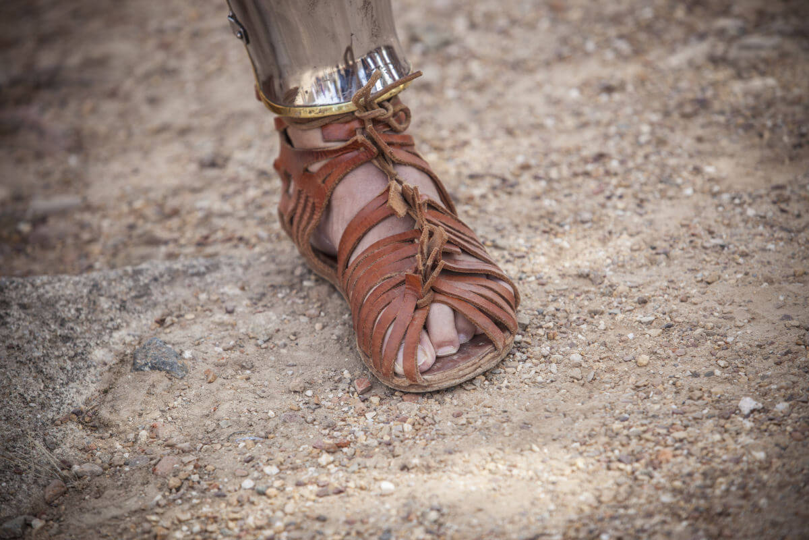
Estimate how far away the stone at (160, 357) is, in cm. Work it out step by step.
Edge pixels: (133, 361), (188, 369)
Actual size ≈ 3.3 cm
Size in pixels = √((188 − 133)² + (369 − 361)²) = 56 px
Focal length ≈ 2730 px
Depth = focal length × actual size / size in pixels = 2730 × 3.3 / 56 = 160.9 cm
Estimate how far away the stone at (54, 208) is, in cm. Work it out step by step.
Edge pixels: (26, 211), (82, 201)
Actual size ≈ 3.8 cm
Size in pixels = √((82 − 26)² + (211 − 201)²) = 57 px
Depth = focal length × actual size / size in pixels = 2730 × 3.8 / 57 = 182.0 cm
